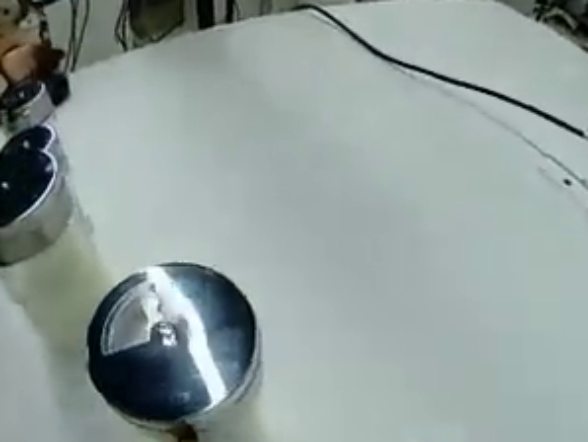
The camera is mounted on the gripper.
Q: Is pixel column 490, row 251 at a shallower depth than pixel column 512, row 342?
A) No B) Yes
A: A
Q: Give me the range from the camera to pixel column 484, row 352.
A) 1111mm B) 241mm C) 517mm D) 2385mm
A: B
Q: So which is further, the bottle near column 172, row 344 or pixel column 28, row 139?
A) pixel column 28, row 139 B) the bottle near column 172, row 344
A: A
